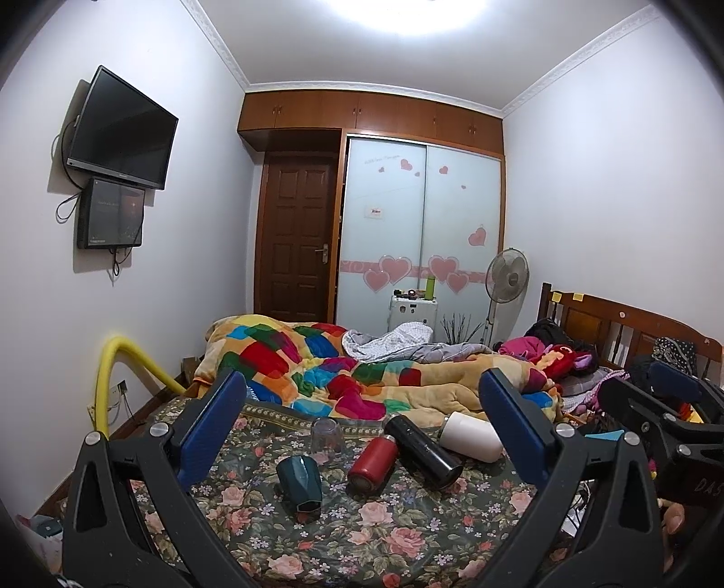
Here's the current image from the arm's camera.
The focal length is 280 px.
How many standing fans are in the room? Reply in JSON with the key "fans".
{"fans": 1}
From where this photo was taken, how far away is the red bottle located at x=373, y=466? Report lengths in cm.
Around 40 cm.
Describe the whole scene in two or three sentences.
This is a bedroom with a bed covered in a floral cloth, with a bright patchwork quilt and other bedding heaped behind it. Several cups and bottles lie or stand on the floral cloth between the dark gripper jaws. A screen hangs on the left wall, and a wooden door and a wardrobe with heart-patterned sliding doors are at the back.
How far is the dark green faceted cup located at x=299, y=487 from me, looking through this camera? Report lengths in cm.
Depth: 34 cm.
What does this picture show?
It shows a bedroom seen past dark gripper jaws, with drink containers on a floral bed cover and a colourful quilt behind them.
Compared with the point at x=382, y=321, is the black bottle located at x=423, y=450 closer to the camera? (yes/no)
Yes
